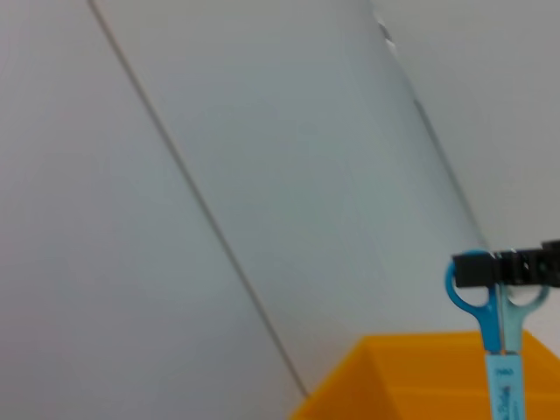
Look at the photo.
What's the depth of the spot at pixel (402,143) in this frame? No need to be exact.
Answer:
Approximately 0.76 metres
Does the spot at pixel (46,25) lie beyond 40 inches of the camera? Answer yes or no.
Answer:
No
